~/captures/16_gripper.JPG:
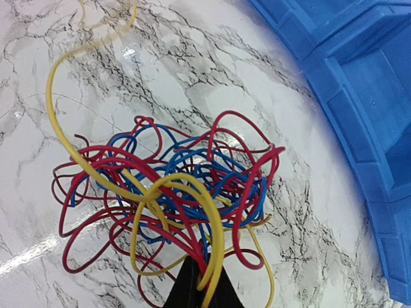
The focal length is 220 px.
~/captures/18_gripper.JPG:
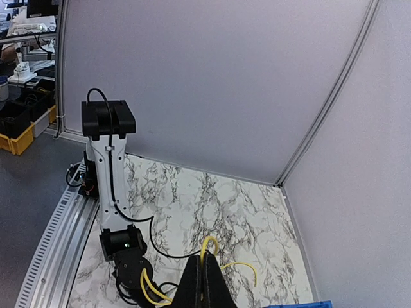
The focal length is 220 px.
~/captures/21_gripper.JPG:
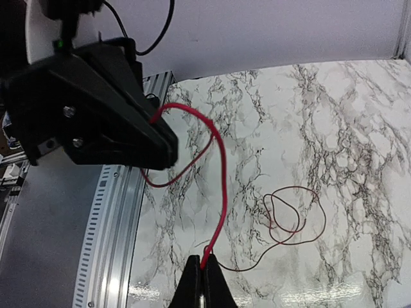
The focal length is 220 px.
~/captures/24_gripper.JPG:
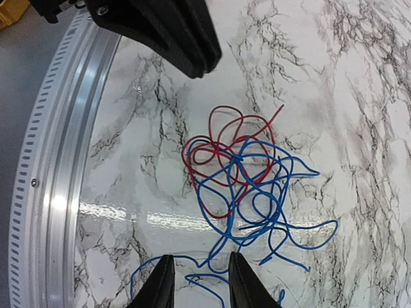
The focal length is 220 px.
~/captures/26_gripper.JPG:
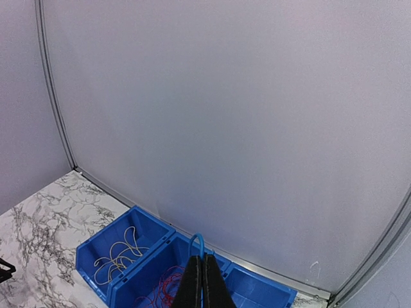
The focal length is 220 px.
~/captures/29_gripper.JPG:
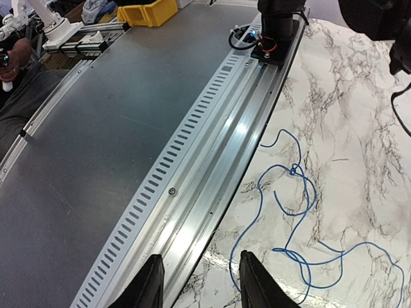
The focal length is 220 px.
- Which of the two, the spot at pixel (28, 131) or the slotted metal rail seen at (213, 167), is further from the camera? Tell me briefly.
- That would be the spot at pixel (28, 131).
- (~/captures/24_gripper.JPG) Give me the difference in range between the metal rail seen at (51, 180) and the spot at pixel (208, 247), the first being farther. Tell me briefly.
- Approximately 0.04 m.
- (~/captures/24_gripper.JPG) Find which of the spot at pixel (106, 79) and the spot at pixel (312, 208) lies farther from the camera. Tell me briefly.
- That's the spot at pixel (106, 79).
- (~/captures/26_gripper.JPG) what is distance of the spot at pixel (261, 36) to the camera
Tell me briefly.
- 0.29 m or so.
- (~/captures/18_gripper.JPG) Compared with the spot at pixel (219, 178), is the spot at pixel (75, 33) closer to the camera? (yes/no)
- yes
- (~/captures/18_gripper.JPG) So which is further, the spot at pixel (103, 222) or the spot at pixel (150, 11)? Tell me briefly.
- The spot at pixel (150, 11) is the farther one.
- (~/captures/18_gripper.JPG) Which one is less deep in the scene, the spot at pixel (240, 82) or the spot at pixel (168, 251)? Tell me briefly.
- The spot at pixel (168, 251).
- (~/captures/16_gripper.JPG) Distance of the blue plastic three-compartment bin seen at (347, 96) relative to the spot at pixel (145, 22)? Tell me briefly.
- It comes to 0.20 m.
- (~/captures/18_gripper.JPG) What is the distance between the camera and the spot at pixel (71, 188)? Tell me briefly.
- Roughly 0.63 m.
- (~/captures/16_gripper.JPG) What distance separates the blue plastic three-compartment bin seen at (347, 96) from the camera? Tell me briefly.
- Its depth is about 0.15 m.
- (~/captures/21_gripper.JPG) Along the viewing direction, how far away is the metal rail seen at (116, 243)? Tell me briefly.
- It's roughly 0.36 m from the lens.
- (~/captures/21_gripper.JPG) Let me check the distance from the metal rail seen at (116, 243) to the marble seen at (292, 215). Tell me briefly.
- Estimated: 0.31 m.
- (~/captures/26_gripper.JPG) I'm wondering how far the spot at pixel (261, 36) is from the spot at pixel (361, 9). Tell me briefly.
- That's roughly 0.15 m.
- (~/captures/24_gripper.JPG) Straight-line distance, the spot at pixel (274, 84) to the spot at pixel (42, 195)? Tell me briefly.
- Looks like 0.29 m.
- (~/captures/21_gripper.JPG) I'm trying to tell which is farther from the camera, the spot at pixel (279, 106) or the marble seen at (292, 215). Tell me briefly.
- Looks like the spot at pixel (279, 106).
